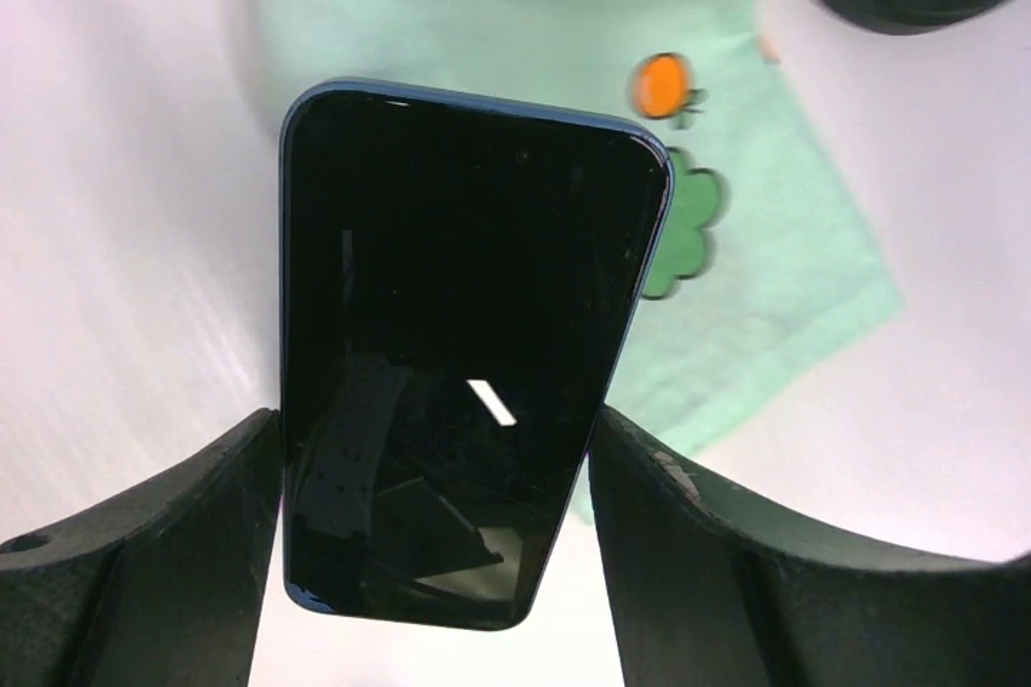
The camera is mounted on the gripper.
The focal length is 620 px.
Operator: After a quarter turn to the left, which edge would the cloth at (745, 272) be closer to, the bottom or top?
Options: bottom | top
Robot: top
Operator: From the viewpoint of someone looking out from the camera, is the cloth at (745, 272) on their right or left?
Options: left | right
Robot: right
